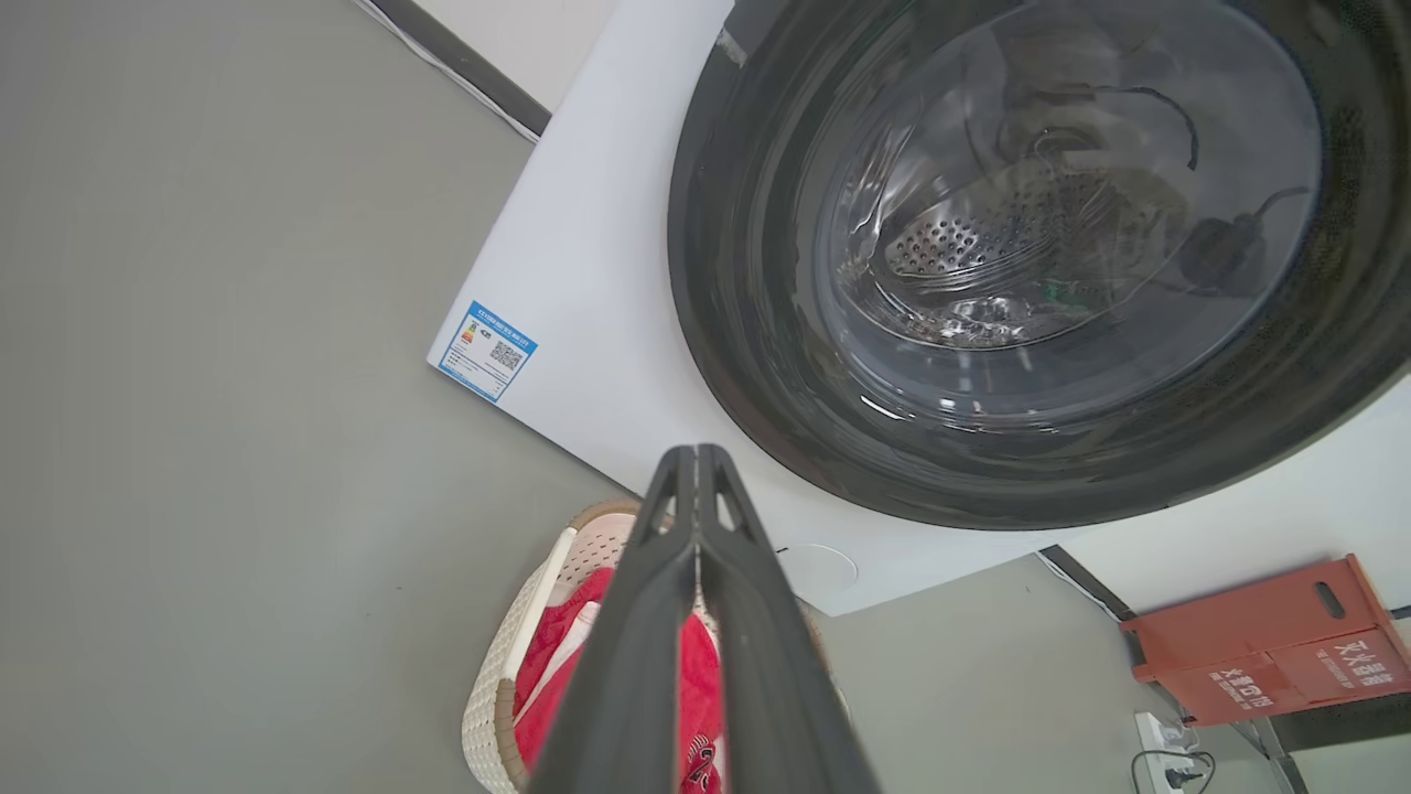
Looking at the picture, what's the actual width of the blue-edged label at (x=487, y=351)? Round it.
3 inches
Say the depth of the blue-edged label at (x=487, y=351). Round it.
22 inches
